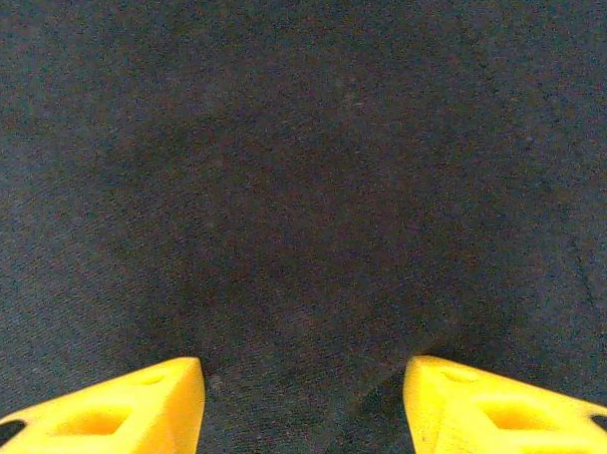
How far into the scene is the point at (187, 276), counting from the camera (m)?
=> 0.089m, roughly.
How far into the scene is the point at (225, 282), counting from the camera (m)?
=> 0.089m, roughly.
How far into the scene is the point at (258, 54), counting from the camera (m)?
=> 0.076m, roughly.
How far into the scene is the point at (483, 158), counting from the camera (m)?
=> 0.078m, roughly.
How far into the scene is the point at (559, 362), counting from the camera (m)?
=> 0.089m, roughly.
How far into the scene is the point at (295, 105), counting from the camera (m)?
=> 0.078m, roughly.
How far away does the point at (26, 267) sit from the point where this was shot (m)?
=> I'd estimate 0.090m.
